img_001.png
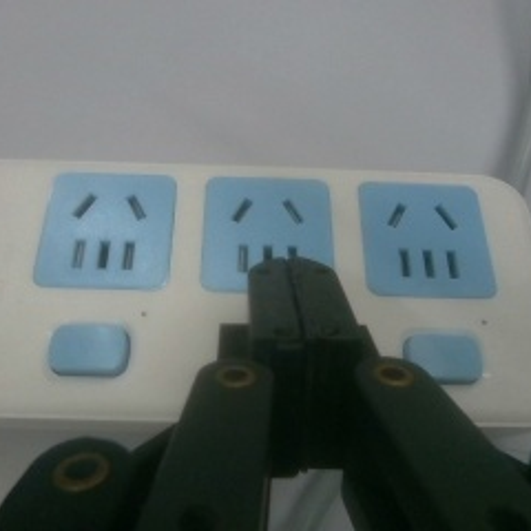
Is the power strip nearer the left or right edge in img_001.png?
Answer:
left
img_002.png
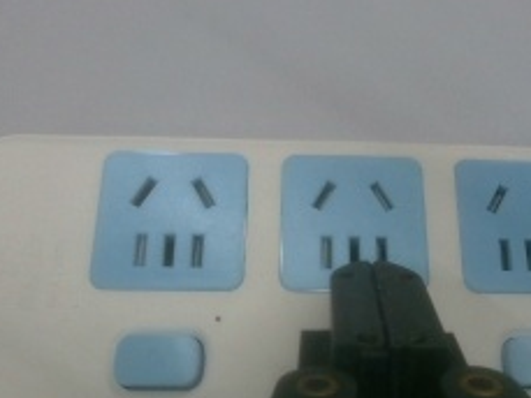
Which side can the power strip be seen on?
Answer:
left
